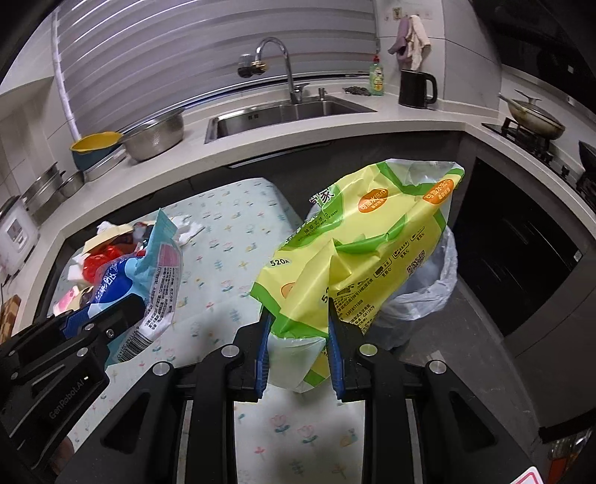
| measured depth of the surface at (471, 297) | 0.938 meters |
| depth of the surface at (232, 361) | 0.072 meters |
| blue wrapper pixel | (149, 283) |
